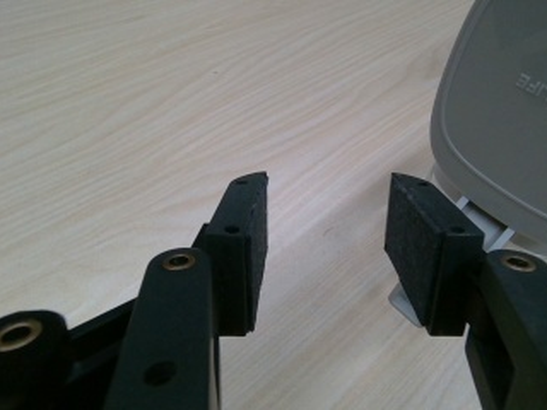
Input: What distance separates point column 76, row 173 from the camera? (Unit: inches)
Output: approx. 10 inches
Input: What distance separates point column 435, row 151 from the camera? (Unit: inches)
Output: approx. 5 inches
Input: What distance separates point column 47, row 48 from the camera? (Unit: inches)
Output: approx. 14 inches
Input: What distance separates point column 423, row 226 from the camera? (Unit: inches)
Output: approx. 3 inches
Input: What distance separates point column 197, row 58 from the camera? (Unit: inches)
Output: approx. 14 inches
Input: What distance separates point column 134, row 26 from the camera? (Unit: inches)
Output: approx. 15 inches
